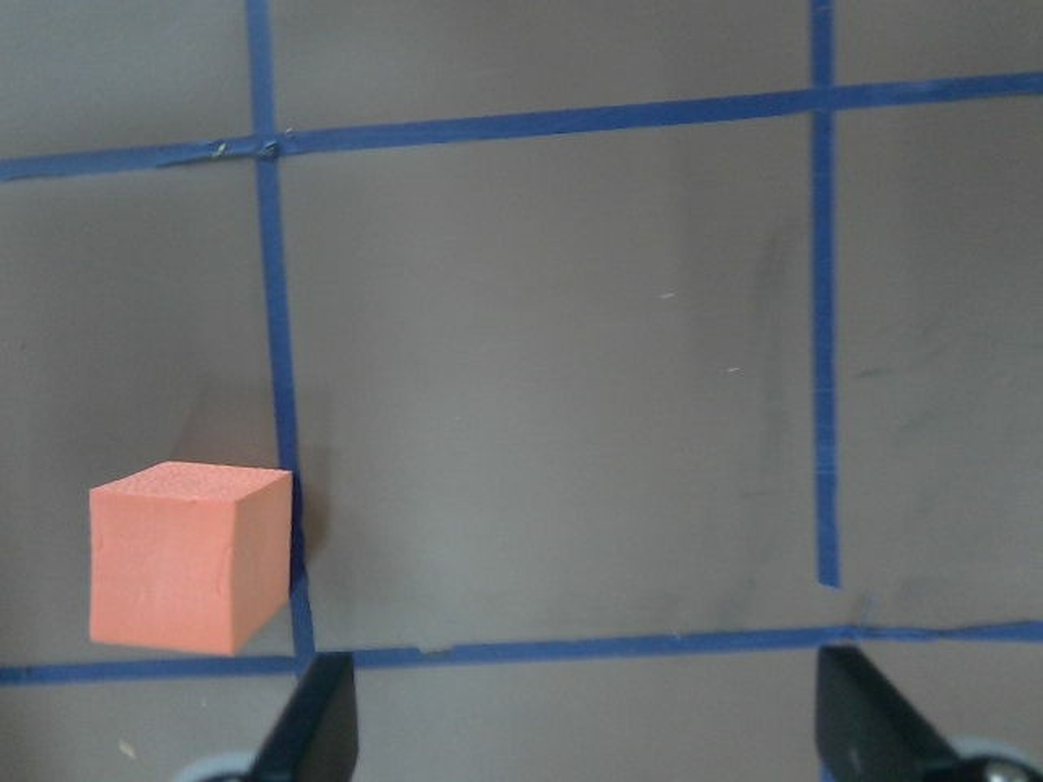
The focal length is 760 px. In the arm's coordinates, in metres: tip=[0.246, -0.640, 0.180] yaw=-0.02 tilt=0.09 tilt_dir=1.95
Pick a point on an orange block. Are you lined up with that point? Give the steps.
Orange block: pixel (189, 538)
Going straight down, the gripper lands at: (569, 511)
Offset right in the picture ≈ -0.146 m
Offset up in the picture ≈ 0.003 m
Picture right, in the arm's axes = (cos(yaw), sin(yaw)) = (cos(-0.02), sin(-0.02)) = (1.000, -0.020)
Picture up, in the arm's axes = (-sin(yaw), cos(yaw)) = (0.020, 1.000)
Move = offset right × picture right + offset up × picture up = -0.146 × (1.000, -0.020) + 0.003 × (0.020, 1.000) = (-0.146, 0.006) m
New position = tip + move = (0.246, -0.640) + (-0.146, 0.006) = (0.100, -0.634) m
Distance to move = √((-0.146)² + 0.006²) = 0.146 m
Lined up (within 0.02 m)? 0.146 ≥ 0.02, so no
